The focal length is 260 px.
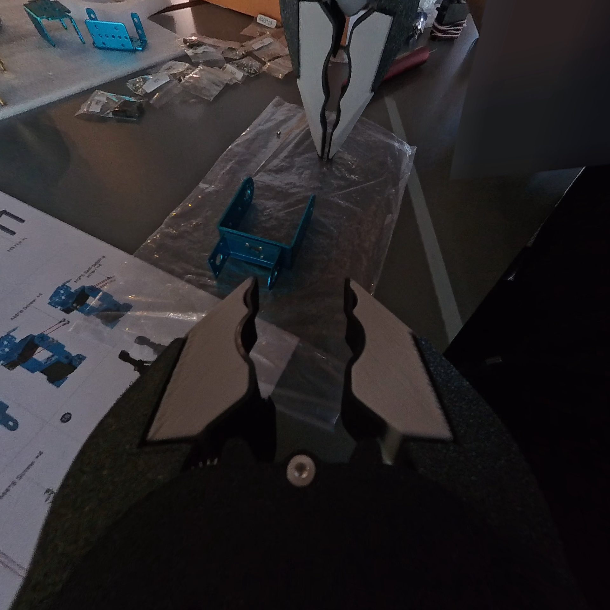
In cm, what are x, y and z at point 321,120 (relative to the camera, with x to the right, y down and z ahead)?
(1.4, -16.1, 22.3)

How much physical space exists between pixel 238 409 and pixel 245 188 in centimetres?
18.4

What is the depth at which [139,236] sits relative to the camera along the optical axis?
19.8cm

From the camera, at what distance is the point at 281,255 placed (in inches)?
7.00

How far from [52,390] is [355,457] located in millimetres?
179

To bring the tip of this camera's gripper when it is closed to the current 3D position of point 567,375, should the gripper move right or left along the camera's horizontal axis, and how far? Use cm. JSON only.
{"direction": "right", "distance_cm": 16.2}

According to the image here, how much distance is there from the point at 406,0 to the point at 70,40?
40.3cm

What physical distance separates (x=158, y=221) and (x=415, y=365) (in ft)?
0.708

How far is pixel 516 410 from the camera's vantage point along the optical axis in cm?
16.5

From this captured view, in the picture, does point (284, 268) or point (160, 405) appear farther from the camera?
point (284, 268)

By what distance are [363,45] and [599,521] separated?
317 mm

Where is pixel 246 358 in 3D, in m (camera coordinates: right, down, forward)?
(-0.019, 0.018, 0.084)

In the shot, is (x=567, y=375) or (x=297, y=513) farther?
(x=567, y=375)

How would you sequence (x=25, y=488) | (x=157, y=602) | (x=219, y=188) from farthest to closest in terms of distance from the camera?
(x=219, y=188)
(x=25, y=488)
(x=157, y=602)

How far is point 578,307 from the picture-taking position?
16.9 cm

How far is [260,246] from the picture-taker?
174 millimetres

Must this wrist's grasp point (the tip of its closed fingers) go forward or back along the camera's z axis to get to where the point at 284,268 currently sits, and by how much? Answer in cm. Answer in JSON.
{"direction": "forward", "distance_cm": 4.1}

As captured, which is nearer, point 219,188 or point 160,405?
point 160,405

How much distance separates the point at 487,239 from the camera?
0.224 m

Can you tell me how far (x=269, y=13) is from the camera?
0.379m

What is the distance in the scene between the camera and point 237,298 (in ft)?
0.372

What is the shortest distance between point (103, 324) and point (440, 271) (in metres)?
0.245

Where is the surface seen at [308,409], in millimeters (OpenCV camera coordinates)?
(2, 62, 152)

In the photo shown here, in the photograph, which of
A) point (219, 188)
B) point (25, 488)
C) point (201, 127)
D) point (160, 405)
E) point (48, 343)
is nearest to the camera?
point (160, 405)

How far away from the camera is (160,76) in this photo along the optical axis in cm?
27.8

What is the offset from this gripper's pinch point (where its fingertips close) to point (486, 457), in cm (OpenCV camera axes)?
(4.1, 4.9, -9.5)

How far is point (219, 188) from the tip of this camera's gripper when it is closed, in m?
0.139
